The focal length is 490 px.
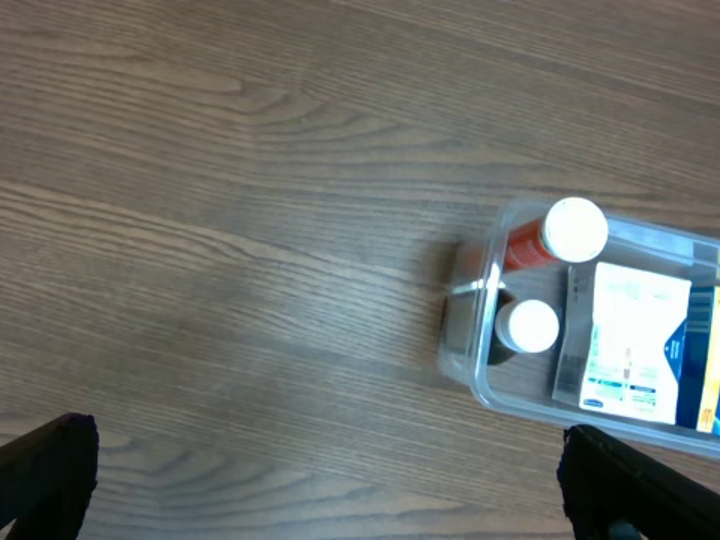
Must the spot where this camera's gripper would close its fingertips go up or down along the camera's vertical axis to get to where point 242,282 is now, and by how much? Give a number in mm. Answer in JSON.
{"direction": "up", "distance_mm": 24}

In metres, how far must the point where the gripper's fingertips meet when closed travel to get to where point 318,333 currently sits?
0.278

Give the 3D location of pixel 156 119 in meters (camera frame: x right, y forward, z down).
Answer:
(-0.158, 0.367, -0.117)

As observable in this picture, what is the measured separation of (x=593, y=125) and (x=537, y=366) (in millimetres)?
214

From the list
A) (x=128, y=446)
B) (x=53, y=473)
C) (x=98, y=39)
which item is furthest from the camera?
(x=98, y=39)

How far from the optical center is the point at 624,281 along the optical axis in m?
0.371

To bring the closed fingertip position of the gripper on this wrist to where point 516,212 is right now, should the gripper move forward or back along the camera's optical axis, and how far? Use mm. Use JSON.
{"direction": "forward", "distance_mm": 211}

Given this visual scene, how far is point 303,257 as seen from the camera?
1.232 ft

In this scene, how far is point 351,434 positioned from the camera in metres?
0.368

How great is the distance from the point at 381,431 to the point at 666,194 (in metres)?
0.320

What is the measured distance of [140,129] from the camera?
0.364 meters

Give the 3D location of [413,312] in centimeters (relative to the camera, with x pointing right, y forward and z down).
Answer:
(4.1, 38.7, 3.4)

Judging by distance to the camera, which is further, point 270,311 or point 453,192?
point 453,192

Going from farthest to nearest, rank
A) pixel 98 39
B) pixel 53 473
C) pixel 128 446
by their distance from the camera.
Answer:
pixel 98 39, pixel 128 446, pixel 53 473

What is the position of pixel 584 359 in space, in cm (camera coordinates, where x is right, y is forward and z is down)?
(16.1, 36.2, 6.5)

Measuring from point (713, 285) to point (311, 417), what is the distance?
0.326m

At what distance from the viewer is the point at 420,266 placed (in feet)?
1.286

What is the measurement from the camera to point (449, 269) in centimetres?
39.6

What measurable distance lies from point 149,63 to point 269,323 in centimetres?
22.4

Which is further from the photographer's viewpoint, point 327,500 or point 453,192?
point 453,192

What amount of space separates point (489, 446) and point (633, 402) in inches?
4.25

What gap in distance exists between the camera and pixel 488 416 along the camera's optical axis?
0.389m

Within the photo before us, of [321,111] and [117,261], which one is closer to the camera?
[117,261]

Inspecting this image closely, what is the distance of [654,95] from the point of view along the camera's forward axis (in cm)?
44.9

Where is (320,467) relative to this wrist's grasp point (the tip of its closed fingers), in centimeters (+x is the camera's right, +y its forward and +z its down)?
(-2.3, 26.6, 11.3)

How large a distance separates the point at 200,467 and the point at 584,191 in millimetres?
379

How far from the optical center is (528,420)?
15.52 inches
